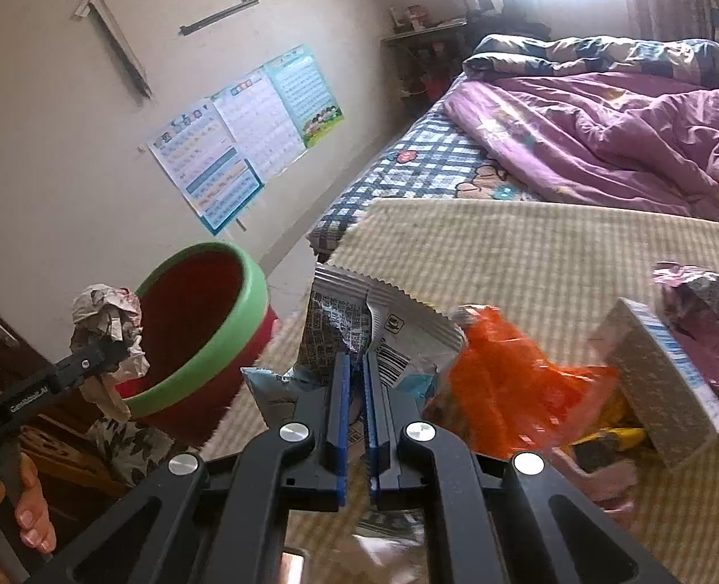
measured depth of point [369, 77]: 220.5 cm
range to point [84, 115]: 96.0 cm
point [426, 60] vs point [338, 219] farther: point [426, 60]
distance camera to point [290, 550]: 19.5 cm
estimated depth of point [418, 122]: 139.8 cm
